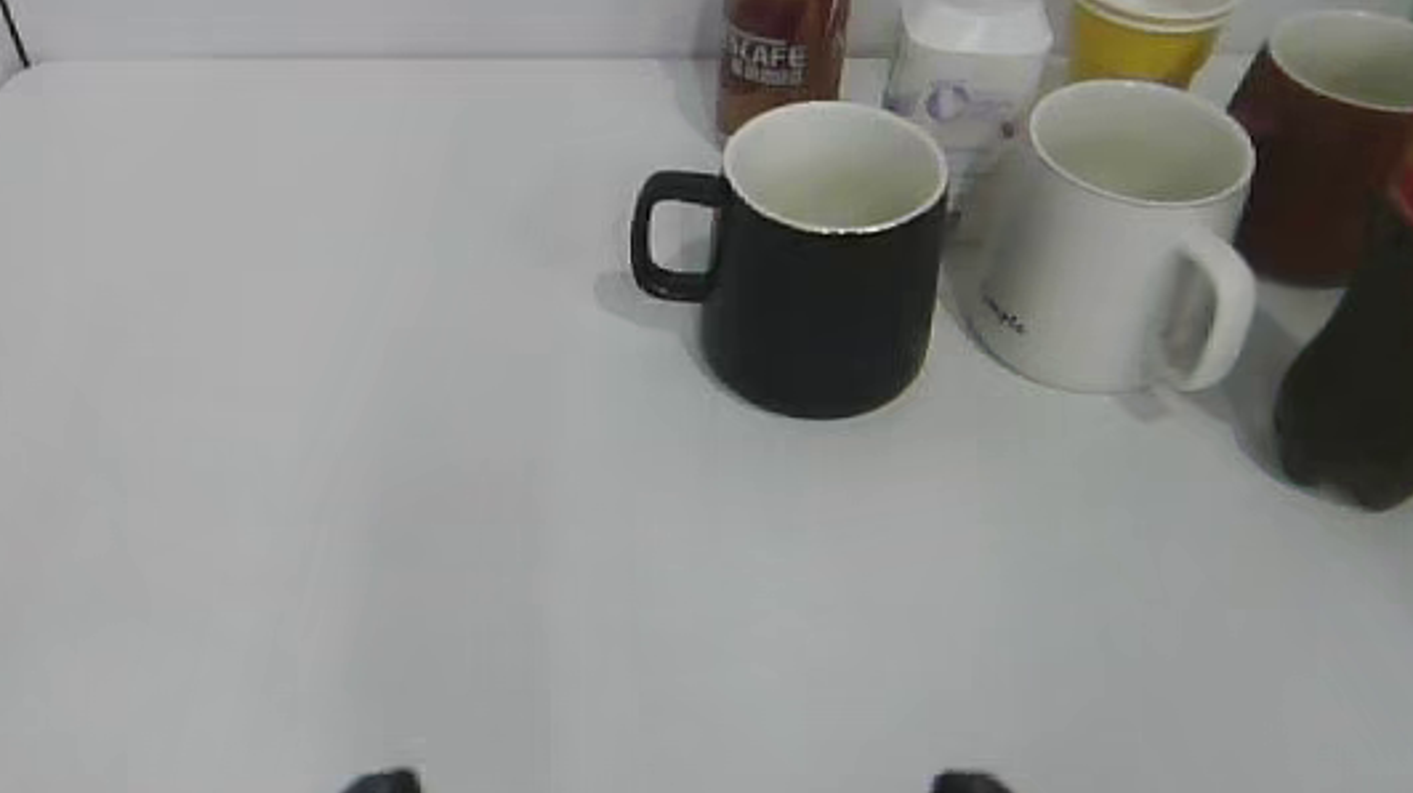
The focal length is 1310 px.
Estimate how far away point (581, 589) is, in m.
0.44
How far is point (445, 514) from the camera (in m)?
0.46
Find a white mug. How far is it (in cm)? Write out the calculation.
Pixel: (1113, 280)
Opposite edges: (1081, 390), (1183, 93)
Size in the image = √((1183 − 1081)² + (390 − 93)²) = 314 px
True size ≈ 11.5 cm
Distance = focal length × true size ÷ size in the image = 1310 × 11.5 ÷ 314 = 48.0 cm
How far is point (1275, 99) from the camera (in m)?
0.52
